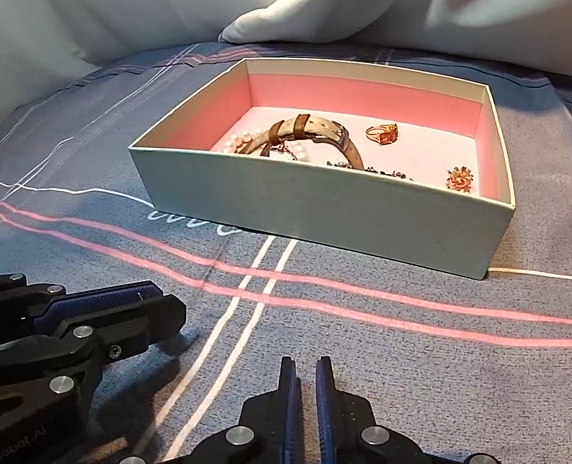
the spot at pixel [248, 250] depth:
19cm
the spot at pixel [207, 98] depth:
24cm
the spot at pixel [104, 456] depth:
10cm
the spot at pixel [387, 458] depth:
6cm
